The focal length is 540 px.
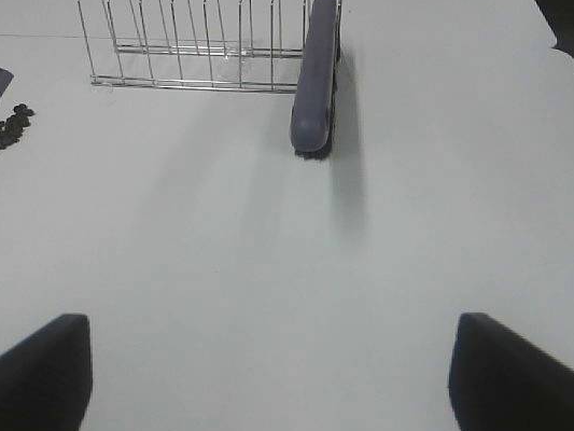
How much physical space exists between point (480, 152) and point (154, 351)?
378 millimetres

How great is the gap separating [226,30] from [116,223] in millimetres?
372

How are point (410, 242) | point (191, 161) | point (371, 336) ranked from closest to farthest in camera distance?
point (371, 336), point (410, 242), point (191, 161)

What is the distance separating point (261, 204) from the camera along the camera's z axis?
0.506 metres

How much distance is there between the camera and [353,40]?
0.723 meters

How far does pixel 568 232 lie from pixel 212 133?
1.172ft

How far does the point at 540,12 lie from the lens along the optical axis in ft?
2.541

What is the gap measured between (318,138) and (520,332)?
0.211 meters

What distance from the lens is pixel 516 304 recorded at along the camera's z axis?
1.417 ft

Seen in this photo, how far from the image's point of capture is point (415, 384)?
385mm

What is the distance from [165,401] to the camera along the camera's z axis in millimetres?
372

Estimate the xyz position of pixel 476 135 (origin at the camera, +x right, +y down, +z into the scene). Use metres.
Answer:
(0.202, -0.086, 0.582)

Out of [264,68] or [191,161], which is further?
[264,68]

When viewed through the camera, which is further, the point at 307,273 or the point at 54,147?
the point at 54,147

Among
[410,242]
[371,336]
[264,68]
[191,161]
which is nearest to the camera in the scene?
[371,336]

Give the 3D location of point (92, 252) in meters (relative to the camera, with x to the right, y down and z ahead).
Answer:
(-0.168, 0.032, 0.461)

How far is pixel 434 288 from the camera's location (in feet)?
1.449

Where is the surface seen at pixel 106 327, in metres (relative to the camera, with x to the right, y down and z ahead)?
(-0.138, 0.085, 0.411)

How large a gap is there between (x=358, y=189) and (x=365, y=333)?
16.0 cm

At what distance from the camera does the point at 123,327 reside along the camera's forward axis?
0.411 m

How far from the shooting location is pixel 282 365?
1.285 feet

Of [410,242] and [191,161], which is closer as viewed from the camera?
[410,242]

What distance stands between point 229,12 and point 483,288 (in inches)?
21.24
